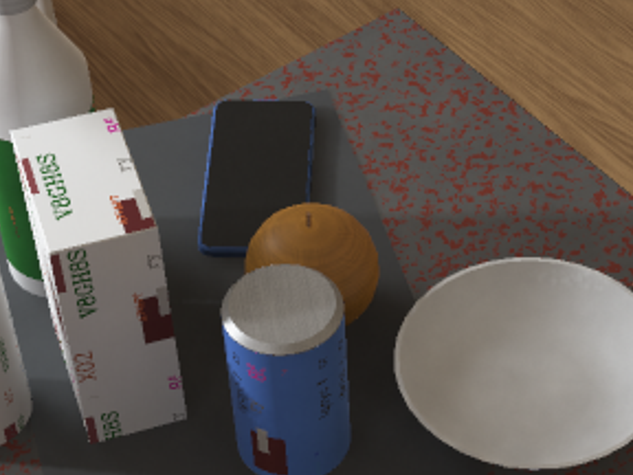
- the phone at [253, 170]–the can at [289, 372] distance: 0.27m
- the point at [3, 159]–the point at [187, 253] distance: 0.15m
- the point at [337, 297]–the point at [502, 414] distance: 0.15m
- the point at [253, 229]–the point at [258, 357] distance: 0.23m
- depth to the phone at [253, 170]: 1.27m
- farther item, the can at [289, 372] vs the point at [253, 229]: the point at [253, 229]
